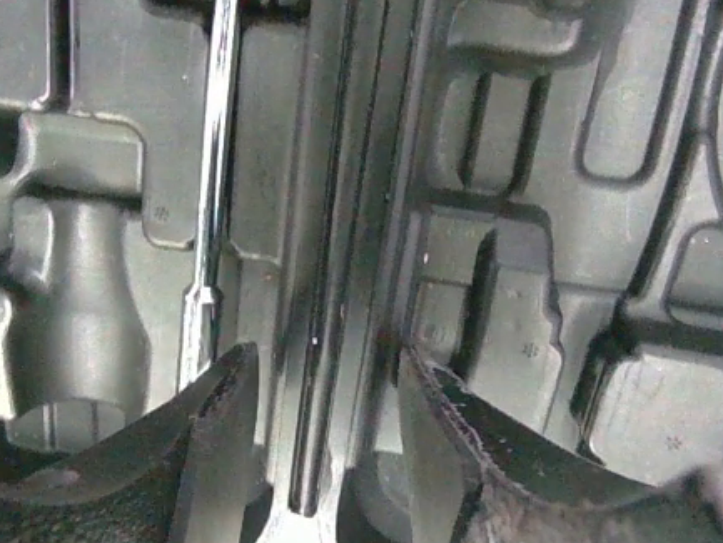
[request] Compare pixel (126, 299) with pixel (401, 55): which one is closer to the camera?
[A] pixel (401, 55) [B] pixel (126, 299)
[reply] [A] pixel (401, 55)
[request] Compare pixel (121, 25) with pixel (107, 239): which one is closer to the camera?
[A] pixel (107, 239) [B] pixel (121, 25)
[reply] [B] pixel (121, 25)
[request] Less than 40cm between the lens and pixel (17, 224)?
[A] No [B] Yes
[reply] [B] Yes
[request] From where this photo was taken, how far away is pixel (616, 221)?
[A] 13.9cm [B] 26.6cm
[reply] [A] 13.9cm
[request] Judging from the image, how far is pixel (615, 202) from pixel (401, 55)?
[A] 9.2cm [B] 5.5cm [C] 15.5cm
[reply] [B] 5.5cm
